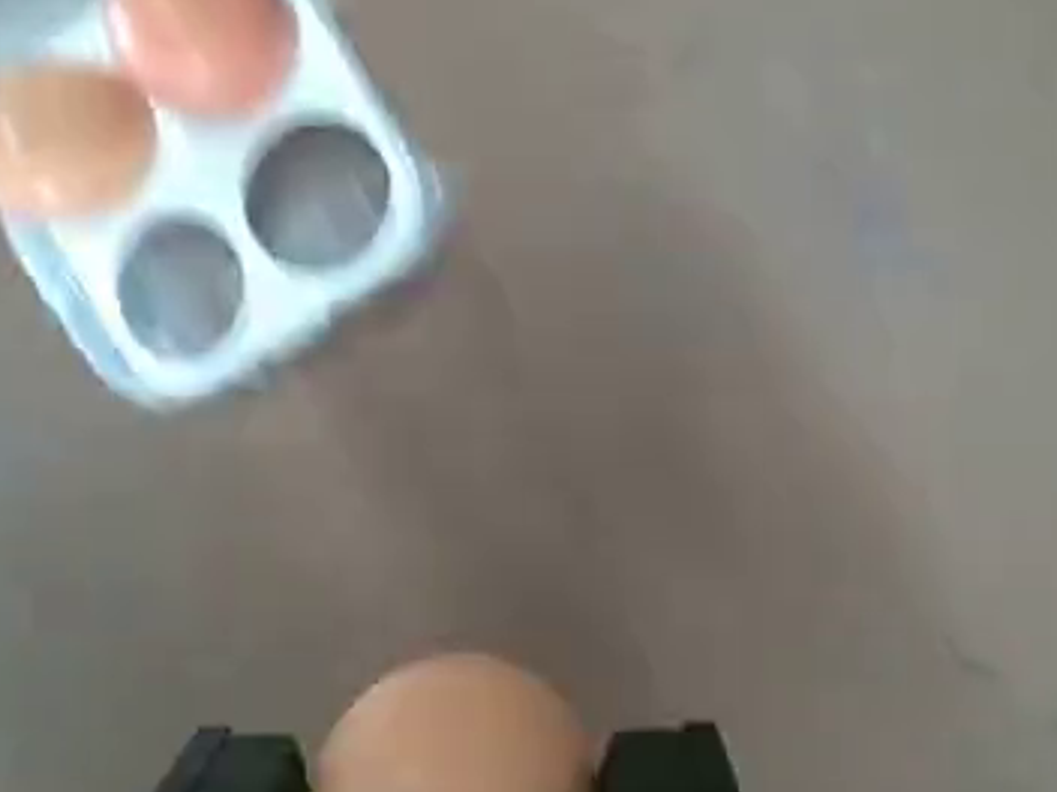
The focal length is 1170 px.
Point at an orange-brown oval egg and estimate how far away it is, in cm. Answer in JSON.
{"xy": [52, 142], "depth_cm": 28.1}
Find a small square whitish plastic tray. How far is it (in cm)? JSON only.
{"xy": [265, 223], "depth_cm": 31.0}
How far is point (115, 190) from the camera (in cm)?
29.5
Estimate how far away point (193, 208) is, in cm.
30.3
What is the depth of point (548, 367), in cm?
32.3
